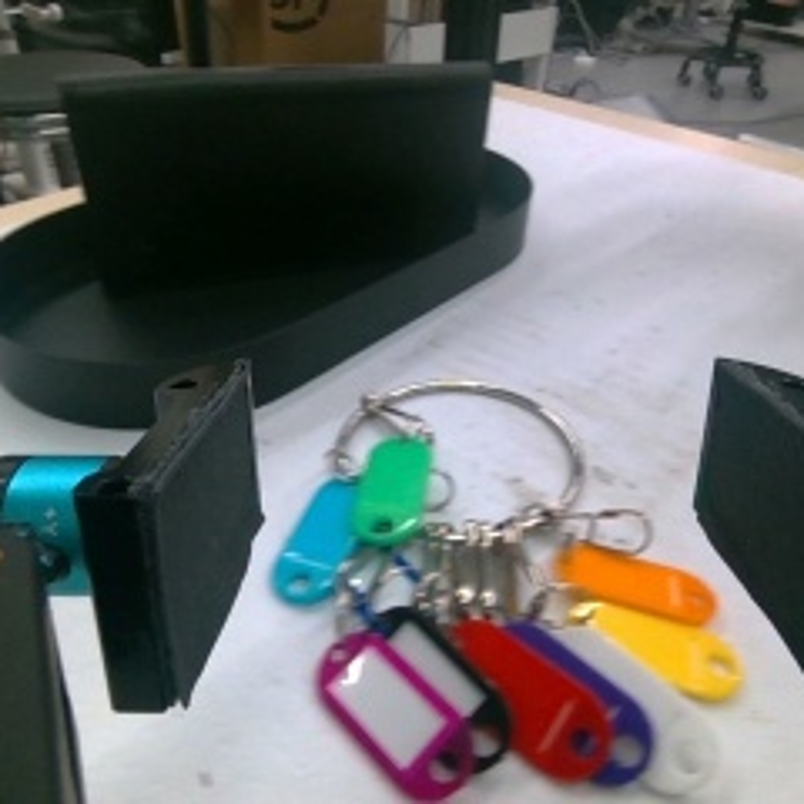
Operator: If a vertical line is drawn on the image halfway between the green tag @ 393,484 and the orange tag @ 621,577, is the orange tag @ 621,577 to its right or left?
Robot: right
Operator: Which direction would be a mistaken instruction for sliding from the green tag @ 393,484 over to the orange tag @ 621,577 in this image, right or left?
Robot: left
